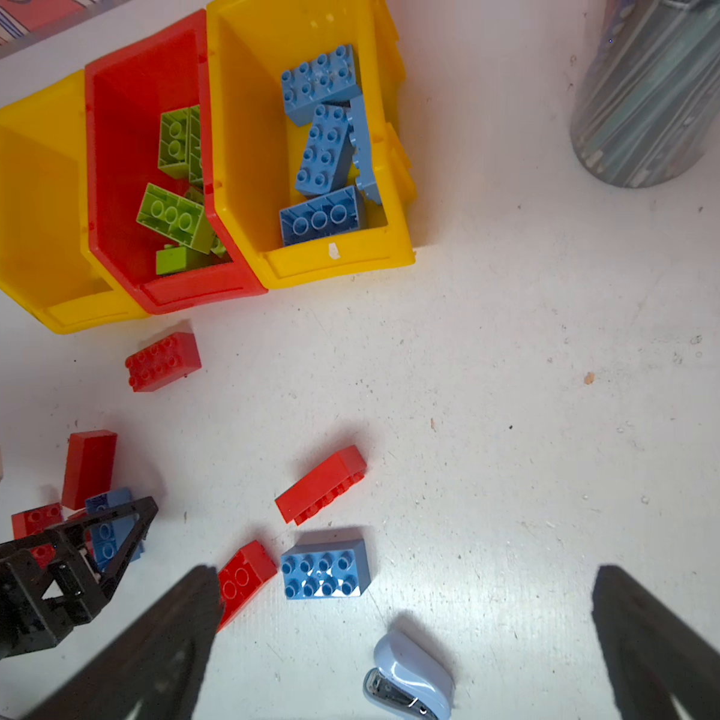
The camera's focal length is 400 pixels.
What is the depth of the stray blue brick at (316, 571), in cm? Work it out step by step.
Actual size ≈ 6.7 cm
Opposite edges: (282, 575), (368, 567)
Size in pixels = √((368 - 282)² + (575 - 567)²) = 86 px
Depth = focal length · actual size / size in pixels = 400 · 6.7 / 86 = 31.2 cm
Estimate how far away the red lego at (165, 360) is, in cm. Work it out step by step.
Actual size ≈ 6.8 cm
Opposite edges: (129, 379), (196, 346)
Size in pixels = √((196 - 129)² + (379 - 346)²) = 75 px
Depth = focal length · actual size / size in pixels = 400 · 6.8 / 75 = 36.3 cm
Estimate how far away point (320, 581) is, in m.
0.300
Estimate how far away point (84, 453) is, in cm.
37.4
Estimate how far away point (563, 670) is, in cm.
26.2
